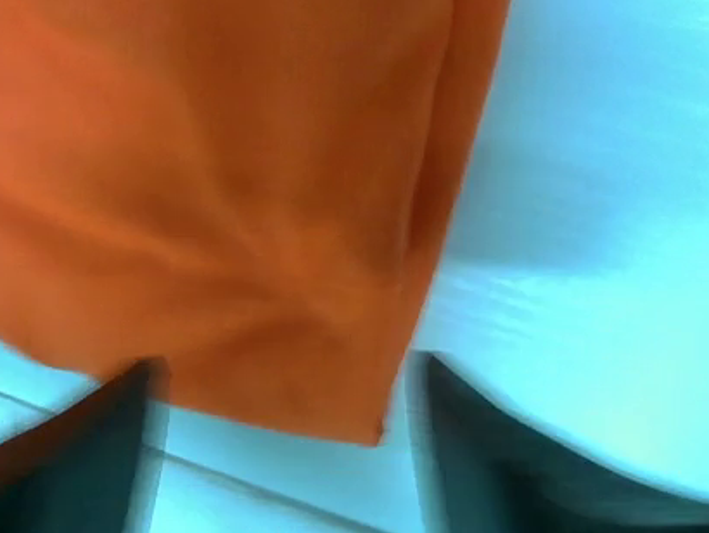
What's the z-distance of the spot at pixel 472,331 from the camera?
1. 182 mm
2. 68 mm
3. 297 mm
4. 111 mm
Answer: 1
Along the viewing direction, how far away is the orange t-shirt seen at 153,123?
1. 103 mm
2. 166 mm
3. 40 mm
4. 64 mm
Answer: 2
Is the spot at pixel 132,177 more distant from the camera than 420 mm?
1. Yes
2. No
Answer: 2
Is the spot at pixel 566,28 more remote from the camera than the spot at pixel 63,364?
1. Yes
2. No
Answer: 2
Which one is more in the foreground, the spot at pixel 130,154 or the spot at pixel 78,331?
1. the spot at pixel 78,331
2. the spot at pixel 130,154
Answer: 2
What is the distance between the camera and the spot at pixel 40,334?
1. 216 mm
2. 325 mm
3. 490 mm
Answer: 1
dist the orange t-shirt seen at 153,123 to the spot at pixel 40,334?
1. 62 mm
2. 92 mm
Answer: 2
